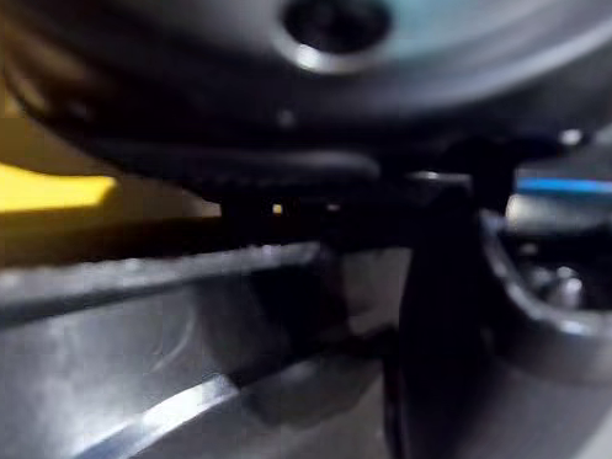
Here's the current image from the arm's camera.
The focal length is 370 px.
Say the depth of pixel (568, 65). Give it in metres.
About 0.05 m from the camera.
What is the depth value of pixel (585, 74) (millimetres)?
Its depth is about 46 mm.
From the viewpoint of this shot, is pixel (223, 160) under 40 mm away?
nope
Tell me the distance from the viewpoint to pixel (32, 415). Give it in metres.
About 0.07 m.
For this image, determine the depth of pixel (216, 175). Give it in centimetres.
It's about 6 cm away.
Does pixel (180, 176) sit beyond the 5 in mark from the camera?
nope
